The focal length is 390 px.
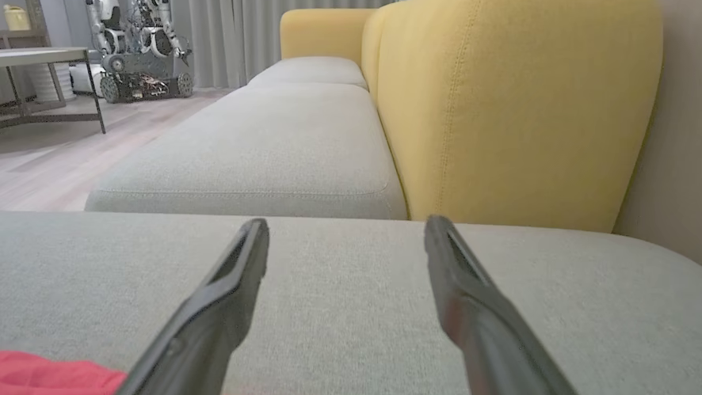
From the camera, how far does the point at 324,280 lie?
1.107ft

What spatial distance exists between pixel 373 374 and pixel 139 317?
18.0cm

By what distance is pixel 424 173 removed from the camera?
0.628 m

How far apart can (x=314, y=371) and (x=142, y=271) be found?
0.644 feet

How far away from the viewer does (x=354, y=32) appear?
2.675 m

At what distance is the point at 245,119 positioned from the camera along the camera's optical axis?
0.928 meters

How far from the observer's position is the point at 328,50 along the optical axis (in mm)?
2765

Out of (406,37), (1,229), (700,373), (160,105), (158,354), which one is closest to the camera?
(158,354)

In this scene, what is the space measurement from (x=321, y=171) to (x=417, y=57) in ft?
0.861

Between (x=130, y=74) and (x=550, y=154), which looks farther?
(x=130, y=74)

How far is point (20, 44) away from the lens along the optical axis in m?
2.525

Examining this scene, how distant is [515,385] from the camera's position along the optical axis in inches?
2.50

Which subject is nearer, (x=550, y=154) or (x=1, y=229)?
(x=1, y=229)

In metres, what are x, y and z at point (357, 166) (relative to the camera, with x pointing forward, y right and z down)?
(0.713, 0.012, -0.056)

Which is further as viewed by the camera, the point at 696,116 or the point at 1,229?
the point at 696,116

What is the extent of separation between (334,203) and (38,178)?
1549 millimetres

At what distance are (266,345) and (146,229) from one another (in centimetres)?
24.8

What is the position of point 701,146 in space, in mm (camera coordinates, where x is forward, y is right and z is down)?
(482, 436, -63)

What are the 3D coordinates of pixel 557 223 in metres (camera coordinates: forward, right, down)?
(0.596, 0.312, 0.040)

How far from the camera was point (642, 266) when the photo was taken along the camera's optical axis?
15.71 inches

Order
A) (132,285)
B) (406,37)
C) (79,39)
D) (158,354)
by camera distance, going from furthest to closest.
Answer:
(79,39), (406,37), (132,285), (158,354)

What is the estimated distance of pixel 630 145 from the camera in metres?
0.547

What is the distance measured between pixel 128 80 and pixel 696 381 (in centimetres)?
351.0
